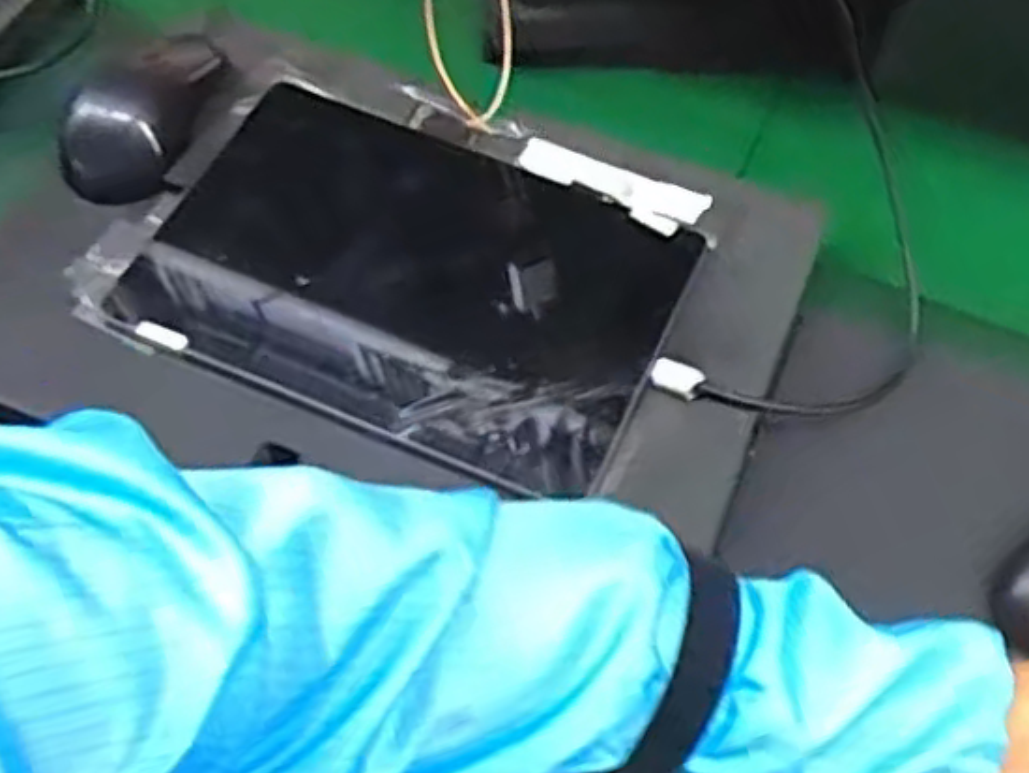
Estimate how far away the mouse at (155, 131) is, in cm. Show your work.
Edges: (195, 34), (94, 205)
Real span ≈ 10.3 cm
Apparent span = √((195 - 94)² + (205 - 34)²) = 199 px
Focal length ≈ 1170 px
Depth = focal length × real span / apparent span = 1170 × 10.3 / 199 = 60.6 cm
